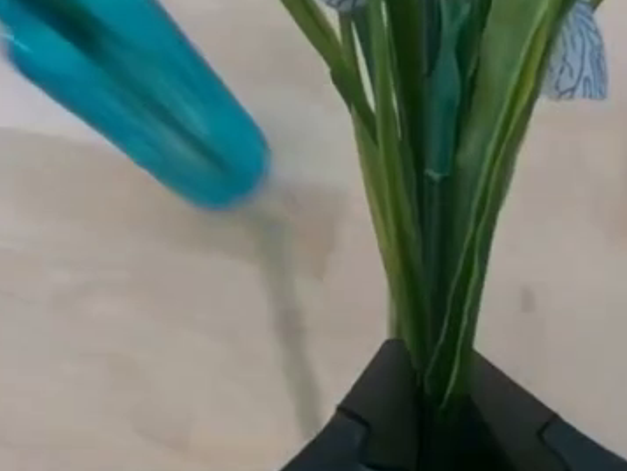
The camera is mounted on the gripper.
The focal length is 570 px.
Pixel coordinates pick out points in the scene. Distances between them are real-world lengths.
**how far away is pixel <213, 139> from pixel <204, 173>**
The segment joining pixel <204, 173> and pixel <213, 139> has a length of 17 mm.

**how far away is pixel <123, 6> from pixel <64, 431>**
The segment joining pixel <64, 431> and pixel <123, 6> has a length of 199 mm.

**how far away is pixel <79, 174> from pixel <576, 468>**
The segment joining pixel <576, 468> and pixel <79, 174> has a length of 333 mm.

**which is deeper pixel <204, 173> or pixel <576, 468>**
As for pixel <204, 173> and pixel <576, 468>, the farther away is pixel <204, 173>.

**Which one is deeper in the image, pixel <64, 431> or pixel <123, 6>?**
Depth comparison of pixel <123, 6> and pixel <64, 431>: the farther is pixel <64, 431>.

**depth of pixel <213, 139>**
The distance from the camera to pixel <213, 139> comes out to 263 mm.

